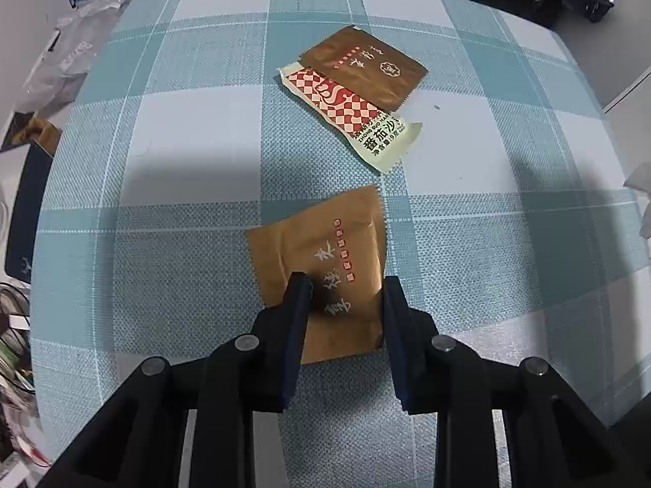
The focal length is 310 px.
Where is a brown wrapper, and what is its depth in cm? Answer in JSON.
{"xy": [333, 241], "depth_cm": 11.4}
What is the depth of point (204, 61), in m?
0.165
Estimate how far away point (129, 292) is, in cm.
11.6
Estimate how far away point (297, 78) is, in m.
0.160
